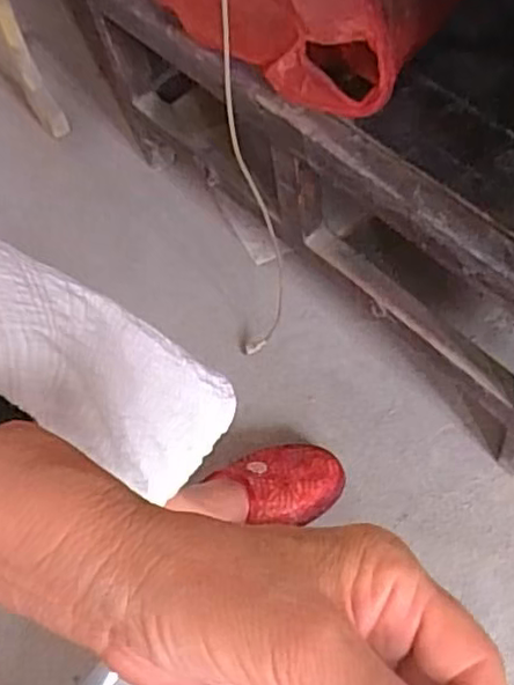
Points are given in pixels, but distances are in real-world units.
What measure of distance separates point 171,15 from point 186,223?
0.951ft

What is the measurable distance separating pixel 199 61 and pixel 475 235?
323 millimetres

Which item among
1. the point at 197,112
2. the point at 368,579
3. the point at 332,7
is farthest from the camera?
the point at 197,112

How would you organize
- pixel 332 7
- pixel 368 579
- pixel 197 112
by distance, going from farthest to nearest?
pixel 197 112 → pixel 332 7 → pixel 368 579

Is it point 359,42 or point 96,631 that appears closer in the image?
point 96,631

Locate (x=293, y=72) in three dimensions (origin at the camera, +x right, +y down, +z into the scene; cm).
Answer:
(3.3, -21.7, 63.4)

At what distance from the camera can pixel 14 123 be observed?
113.2 cm

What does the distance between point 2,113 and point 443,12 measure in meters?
0.761

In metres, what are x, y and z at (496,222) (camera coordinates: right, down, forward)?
(0.182, -0.086, 0.550)

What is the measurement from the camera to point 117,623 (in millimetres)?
195

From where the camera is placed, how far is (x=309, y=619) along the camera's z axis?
17.7 cm

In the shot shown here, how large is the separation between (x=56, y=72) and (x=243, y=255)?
0.487 m

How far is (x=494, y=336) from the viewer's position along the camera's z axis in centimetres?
81.0

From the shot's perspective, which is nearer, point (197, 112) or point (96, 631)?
point (96, 631)

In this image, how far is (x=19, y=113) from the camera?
1127 mm

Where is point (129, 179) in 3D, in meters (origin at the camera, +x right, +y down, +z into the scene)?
(-0.170, -0.212, 1.037)

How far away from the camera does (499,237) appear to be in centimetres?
54.0

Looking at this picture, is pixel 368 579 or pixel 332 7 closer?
pixel 368 579

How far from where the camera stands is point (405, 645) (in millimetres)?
196

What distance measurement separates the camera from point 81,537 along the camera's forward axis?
0.202 metres

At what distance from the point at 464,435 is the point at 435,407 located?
43 mm

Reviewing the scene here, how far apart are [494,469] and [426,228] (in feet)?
0.915

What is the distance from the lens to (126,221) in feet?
3.337
